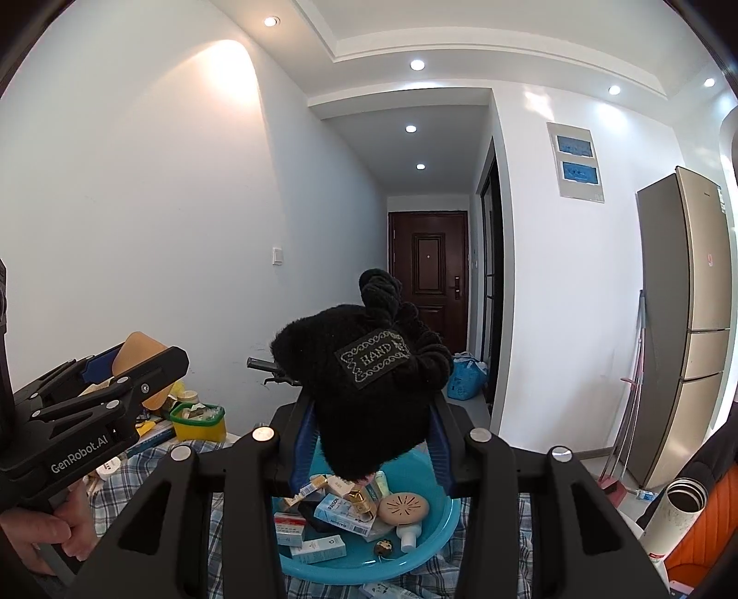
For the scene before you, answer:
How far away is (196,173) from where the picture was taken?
0.851m

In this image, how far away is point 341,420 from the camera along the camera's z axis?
9.0 cm

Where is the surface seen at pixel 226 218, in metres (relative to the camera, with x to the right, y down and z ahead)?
(-0.598, -0.379, 1.055)

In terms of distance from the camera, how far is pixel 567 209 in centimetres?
124.1

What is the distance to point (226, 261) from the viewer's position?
3.579 feet

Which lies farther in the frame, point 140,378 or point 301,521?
point 301,521

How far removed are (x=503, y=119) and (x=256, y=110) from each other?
140.1 centimetres

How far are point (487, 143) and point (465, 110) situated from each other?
338mm

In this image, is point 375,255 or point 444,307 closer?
point 375,255

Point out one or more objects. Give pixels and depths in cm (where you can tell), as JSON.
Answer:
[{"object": "green-rimmed box", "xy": [199, 426], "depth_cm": 53.7}, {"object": "checked cloth", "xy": [152, 466]}, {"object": "steel thermos", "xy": [675, 512]}, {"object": "fridge", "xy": [687, 323]}, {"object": "black fuzzy knit hat", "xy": [365, 392], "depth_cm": 9.0}]

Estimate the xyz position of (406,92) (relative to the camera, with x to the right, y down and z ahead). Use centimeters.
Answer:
(25.7, -141.5, 145.4)

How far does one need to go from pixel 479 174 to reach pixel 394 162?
95.9cm

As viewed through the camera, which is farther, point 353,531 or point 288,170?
point 288,170

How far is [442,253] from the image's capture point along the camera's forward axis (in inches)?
160.07

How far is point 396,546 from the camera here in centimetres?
31.8

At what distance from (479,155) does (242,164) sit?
2.204m

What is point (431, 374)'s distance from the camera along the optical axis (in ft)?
0.314

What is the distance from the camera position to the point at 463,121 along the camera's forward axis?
1.806 metres
